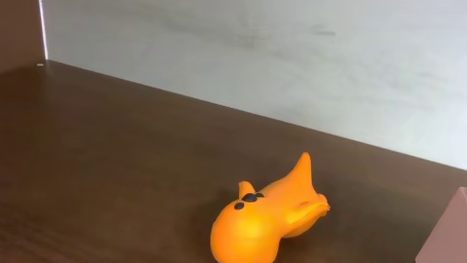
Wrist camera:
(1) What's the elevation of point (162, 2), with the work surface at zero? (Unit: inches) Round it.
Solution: 6 in.
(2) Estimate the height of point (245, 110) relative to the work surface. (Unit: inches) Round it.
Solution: 0 in.
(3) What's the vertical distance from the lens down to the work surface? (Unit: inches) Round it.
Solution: 10 in.
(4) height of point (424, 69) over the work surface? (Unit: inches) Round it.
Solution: 6 in.
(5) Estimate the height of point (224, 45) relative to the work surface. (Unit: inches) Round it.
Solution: 4 in.
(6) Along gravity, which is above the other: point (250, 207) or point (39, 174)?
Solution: Point (250, 207).
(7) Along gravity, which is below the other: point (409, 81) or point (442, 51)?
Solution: Point (409, 81).
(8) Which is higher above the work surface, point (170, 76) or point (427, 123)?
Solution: Point (427, 123).
